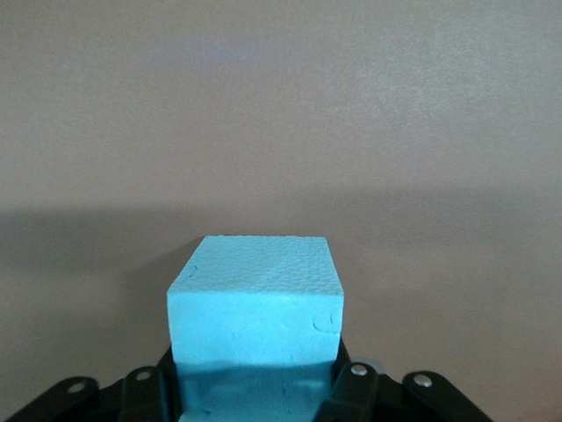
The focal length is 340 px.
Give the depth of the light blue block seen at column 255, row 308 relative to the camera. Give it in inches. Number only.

4.3

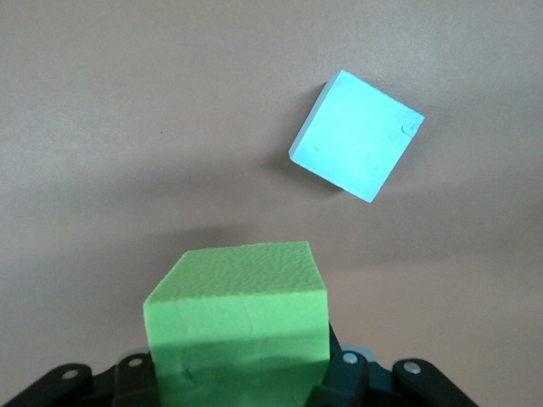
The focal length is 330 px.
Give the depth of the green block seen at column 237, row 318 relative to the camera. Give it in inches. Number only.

4.2

